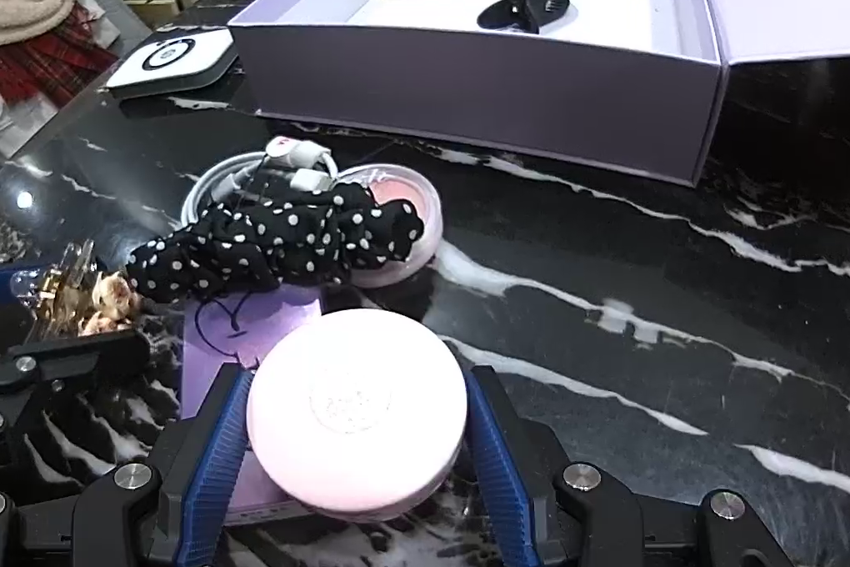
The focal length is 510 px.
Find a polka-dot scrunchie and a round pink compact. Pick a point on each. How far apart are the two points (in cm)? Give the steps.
Polka-dot scrunchie: at (250, 248), depth ~ 15.6 cm
Round pink compact: at (357, 406), depth ~ 10.6 cm
Gap across the image ~ 4.7 cm
Depth gap = 15.6 - 10.6 = 5.0 cm
Distance = sqrt(gap across the image**2 + depth gap**2) = sqrt(4.7**2 + 5.0**2) = 6.9 cm
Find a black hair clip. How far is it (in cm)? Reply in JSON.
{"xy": [537, 7], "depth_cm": 26.2}
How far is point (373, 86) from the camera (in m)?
0.223
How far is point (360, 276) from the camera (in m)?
0.181
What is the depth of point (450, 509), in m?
0.127
